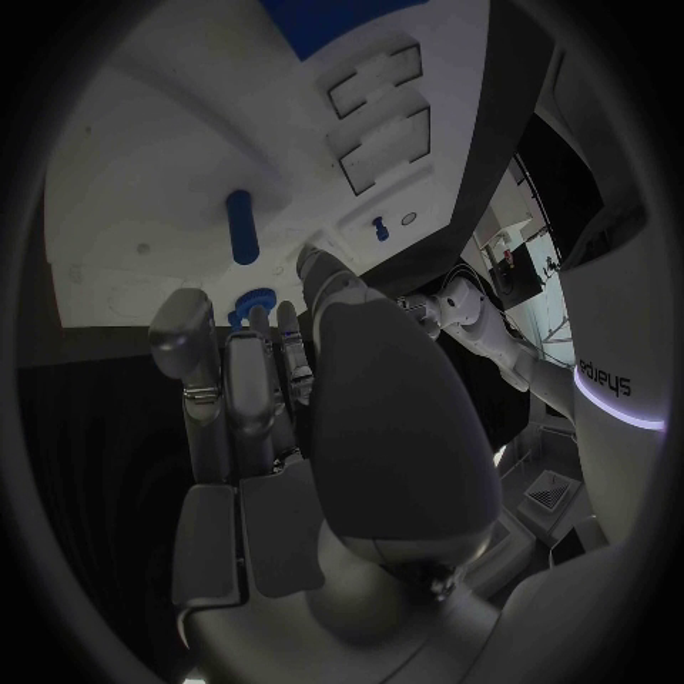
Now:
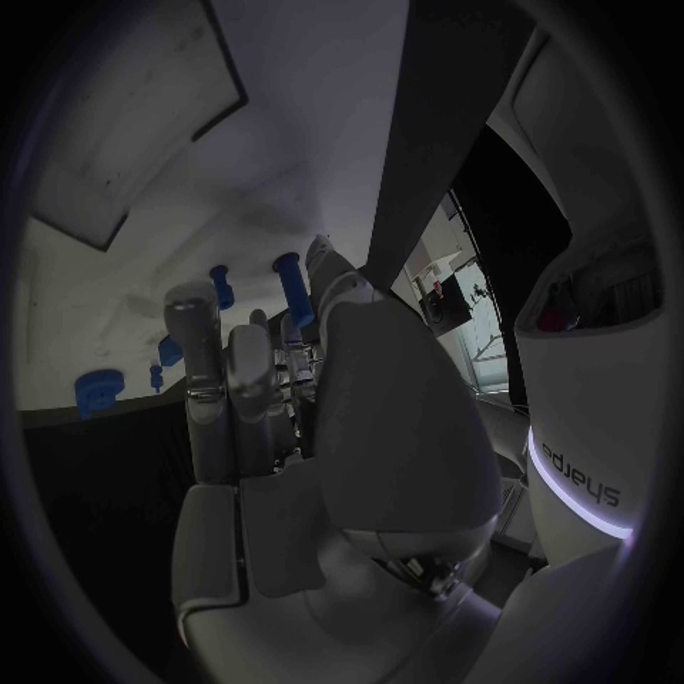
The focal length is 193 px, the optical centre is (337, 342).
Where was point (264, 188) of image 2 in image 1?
[412, 178]
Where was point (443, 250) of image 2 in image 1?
[513, 216]
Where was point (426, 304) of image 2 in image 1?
[496, 273]
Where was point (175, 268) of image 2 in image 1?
[359, 213]
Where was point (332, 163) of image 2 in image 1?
[442, 166]
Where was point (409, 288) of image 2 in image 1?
[479, 256]
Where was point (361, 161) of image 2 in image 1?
[454, 164]
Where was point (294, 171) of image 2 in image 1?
[426, 171]
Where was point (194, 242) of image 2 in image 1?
[374, 201]
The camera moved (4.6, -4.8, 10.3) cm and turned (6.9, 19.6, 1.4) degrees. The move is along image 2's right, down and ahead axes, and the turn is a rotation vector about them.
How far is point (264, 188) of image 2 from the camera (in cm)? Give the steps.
In image 1: (412, 178)
Lens distortion: too large to triangulate
Estimated depth: about 7.5 cm
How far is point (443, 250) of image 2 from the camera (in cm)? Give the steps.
In image 1: (513, 216)
Lens distortion: too large to triangulate
Estimated depth: about 129.7 cm
